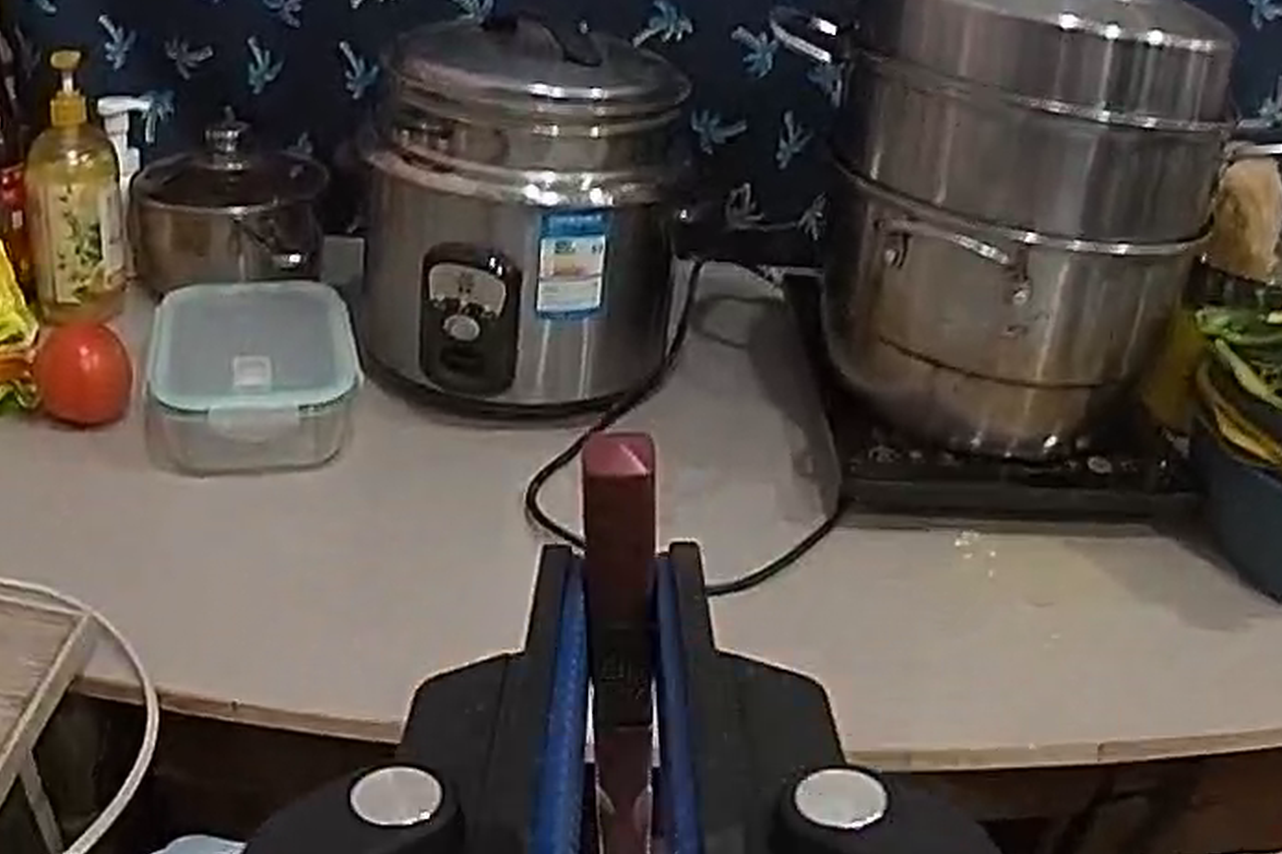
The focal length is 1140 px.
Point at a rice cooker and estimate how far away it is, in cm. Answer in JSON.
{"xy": [535, 220], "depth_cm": 76.6}
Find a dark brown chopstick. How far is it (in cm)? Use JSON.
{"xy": [622, 746], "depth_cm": 11.9}
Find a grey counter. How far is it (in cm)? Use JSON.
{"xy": [434, 580], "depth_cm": 65.8}
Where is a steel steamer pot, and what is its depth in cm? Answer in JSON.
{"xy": [1043, 192], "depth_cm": 67.2}
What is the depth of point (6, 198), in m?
0.862
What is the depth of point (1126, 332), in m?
0.718
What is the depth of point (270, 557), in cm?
66.0
